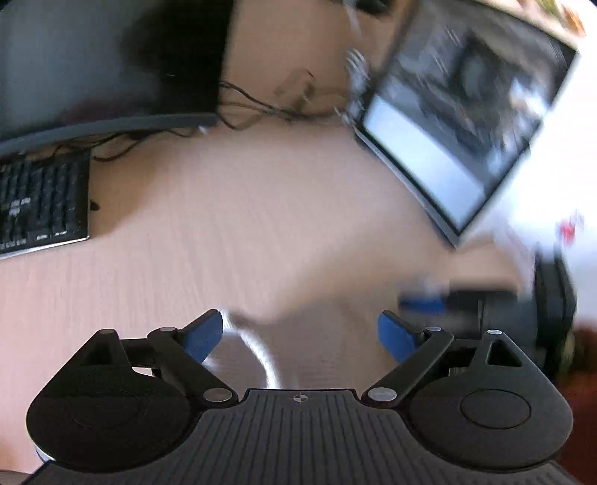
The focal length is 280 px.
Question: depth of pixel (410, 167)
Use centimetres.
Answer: 51.0

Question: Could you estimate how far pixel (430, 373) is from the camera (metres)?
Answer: 0.070

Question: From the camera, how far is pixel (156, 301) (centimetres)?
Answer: 23.9

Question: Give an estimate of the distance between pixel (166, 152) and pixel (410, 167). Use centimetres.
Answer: 44.8

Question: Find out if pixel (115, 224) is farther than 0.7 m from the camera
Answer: no

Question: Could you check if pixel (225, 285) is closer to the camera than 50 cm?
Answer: yes

